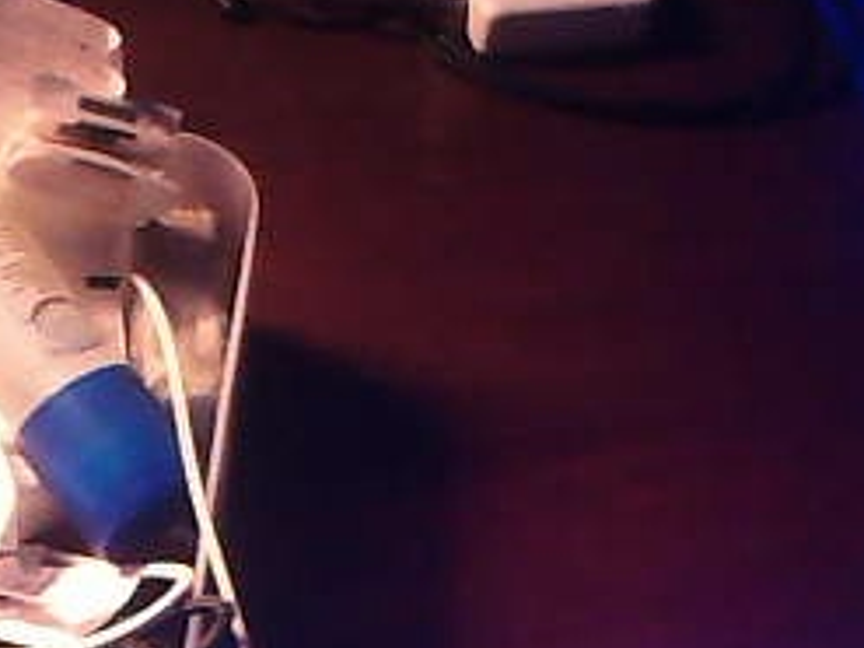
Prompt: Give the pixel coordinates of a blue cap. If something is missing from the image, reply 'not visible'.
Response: (x=96, y=446)

